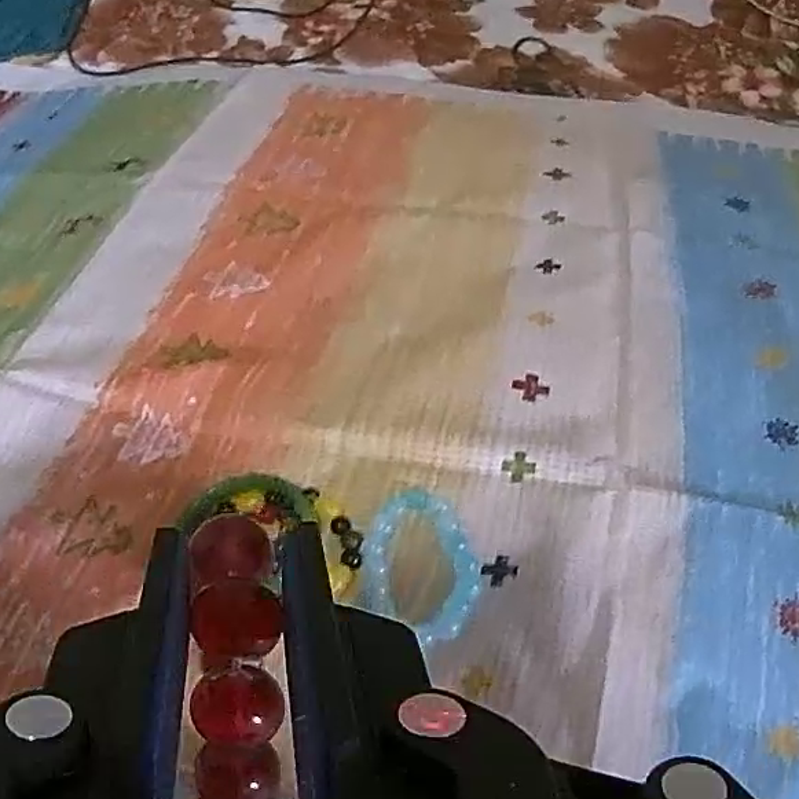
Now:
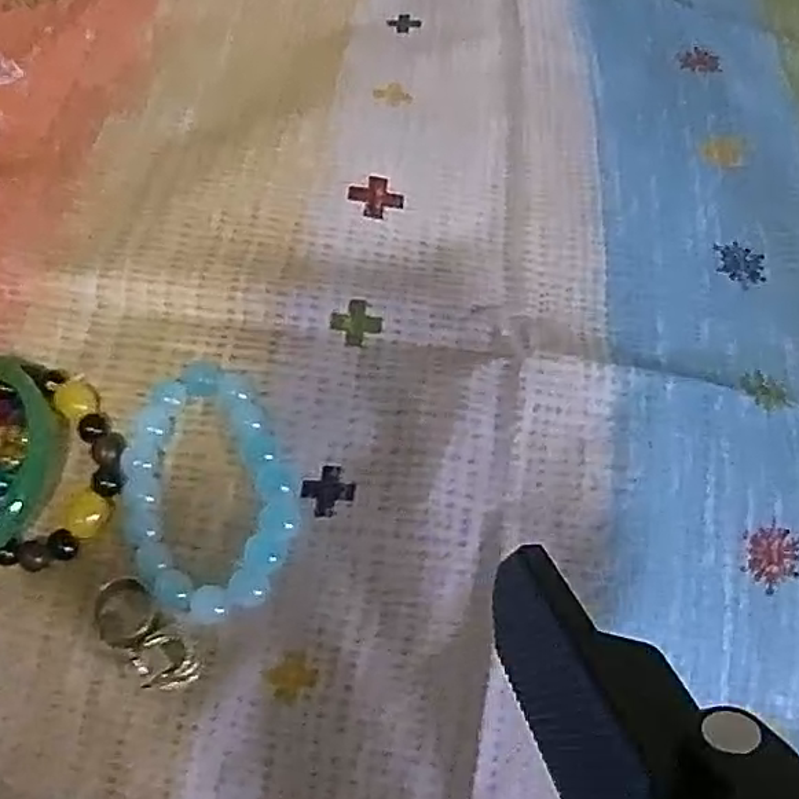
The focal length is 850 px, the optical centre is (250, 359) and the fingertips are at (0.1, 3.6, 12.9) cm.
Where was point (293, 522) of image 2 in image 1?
[477, 588]
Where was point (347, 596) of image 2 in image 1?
[512, 633]
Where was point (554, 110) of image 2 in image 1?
[652, 330]
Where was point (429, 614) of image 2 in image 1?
[565, 646]
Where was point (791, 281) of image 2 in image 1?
out of view
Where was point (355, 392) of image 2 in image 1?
[517, 510]
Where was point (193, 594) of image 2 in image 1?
[409, 629]
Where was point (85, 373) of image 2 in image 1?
[332, 491]
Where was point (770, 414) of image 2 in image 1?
[796, 530]
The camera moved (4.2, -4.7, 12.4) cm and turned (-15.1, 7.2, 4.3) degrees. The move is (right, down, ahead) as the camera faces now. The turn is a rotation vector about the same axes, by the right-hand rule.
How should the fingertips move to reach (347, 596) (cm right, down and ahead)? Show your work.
Match in image 1: (512, 633)
Lens distortion: too large to triangulate
Depth by eye ≈ 21.7 cm
Right of the camera ≈ 2.6 cm
Down from the camera ≈ 6.2 cm
From the fingertips = (right, down, depth) − fingertips = (2.6, 6.2, 21.7) − (0.1, 3.6, 12.9) = (2.5, 2.6, 8.8) cm
Between the fingers? no
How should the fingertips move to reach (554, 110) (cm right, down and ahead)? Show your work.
Match in image 1: (652, 330)
Lens distortion: too large to triangulate
Depth by eye ≈ 30.7 cm
Right of the camera ≈ 11.9 cm
Down from the camera ≈ -9.8 cm
From the fingertips = (right, down, depth) − fingertips = (11.9, -9.8, 30.7) − (0.1, 3.6, 12.9) = (11.8, -13.4, 17.8) cm
Between the fingers? no
